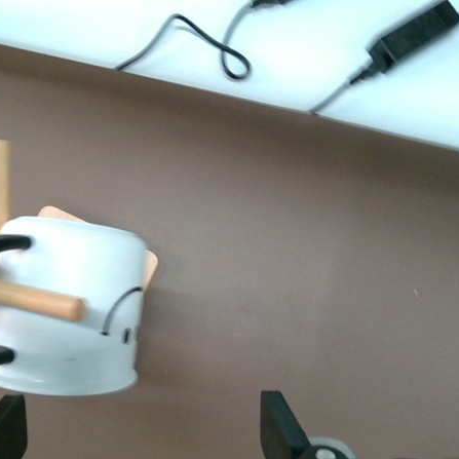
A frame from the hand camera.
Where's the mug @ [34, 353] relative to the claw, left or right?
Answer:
left
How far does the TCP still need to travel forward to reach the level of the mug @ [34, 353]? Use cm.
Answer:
3.7 centimeters
